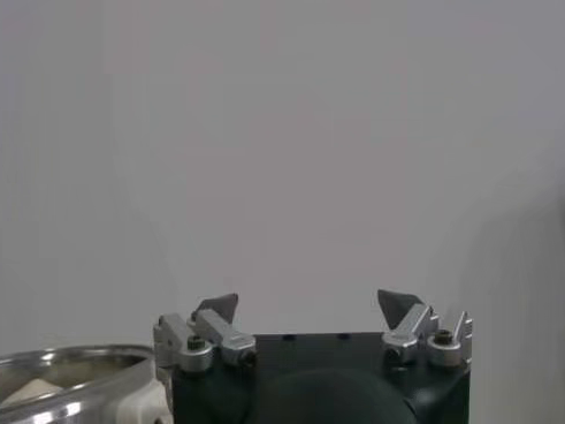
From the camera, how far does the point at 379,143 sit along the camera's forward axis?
686 mm

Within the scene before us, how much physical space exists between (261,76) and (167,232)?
0.330 metres

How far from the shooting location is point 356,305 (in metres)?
0.656

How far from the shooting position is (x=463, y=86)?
2.285 feet

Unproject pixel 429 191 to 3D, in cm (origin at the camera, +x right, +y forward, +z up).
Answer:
(26.8, 67.6, 3.6)

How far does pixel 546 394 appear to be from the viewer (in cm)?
63.8

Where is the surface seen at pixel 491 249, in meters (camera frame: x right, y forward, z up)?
(0.380, 0.666, -0.068)

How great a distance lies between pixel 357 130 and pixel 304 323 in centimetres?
35.6

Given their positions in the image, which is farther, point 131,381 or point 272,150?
point 272,150

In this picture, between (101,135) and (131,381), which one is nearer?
(131,381)

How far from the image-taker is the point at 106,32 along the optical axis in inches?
28.23

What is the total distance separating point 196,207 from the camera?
0.689 meters

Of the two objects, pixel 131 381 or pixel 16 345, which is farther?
pixel 16 345

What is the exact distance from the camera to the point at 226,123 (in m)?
0.702

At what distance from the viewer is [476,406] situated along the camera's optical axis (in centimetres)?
64.1

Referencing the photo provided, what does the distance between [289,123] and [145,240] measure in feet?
1.092

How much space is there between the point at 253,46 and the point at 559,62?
58.6 centimetres

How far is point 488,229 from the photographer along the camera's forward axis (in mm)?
670

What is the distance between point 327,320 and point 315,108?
0.379m

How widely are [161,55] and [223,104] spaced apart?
14.6 cm

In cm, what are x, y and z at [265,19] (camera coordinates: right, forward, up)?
(-3.1, 70.2, 35.4)
